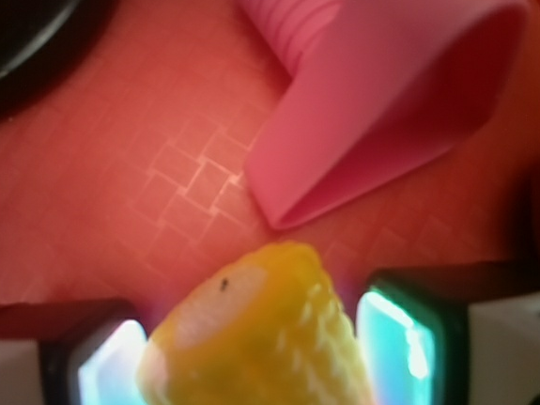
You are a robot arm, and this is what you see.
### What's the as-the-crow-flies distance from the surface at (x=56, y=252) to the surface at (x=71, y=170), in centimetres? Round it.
2cm.

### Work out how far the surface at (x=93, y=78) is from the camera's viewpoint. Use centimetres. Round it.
7cm.

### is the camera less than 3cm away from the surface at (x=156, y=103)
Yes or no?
No.

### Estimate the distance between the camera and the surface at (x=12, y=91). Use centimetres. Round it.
7cm.

